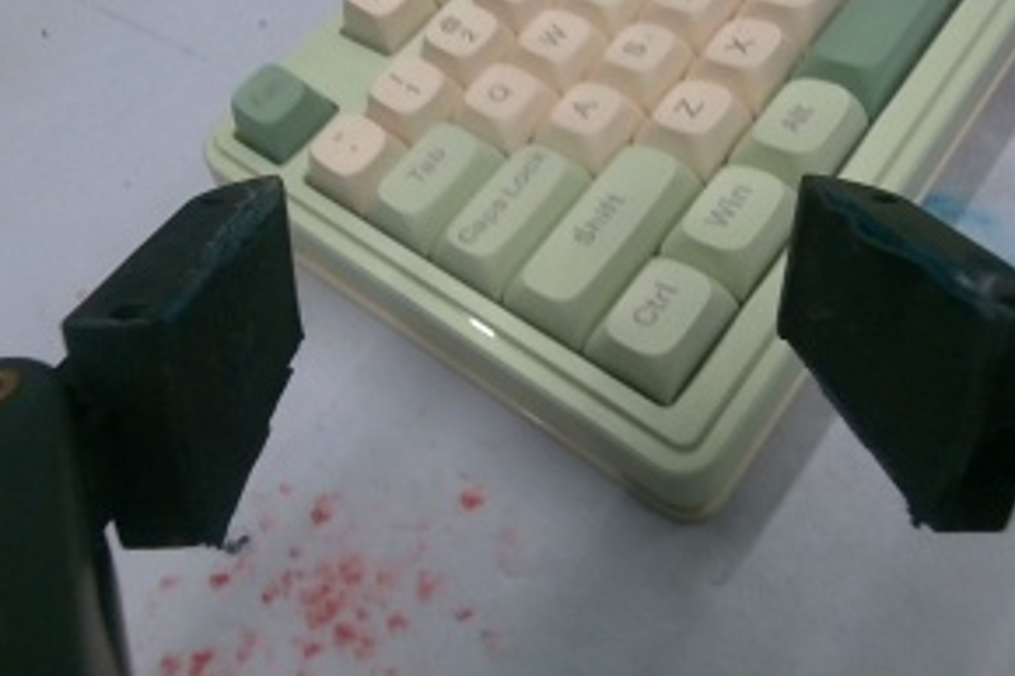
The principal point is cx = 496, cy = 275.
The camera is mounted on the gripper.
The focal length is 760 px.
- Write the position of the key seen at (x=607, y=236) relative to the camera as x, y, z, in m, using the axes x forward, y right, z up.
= (0.137, 0.020, 0.007)
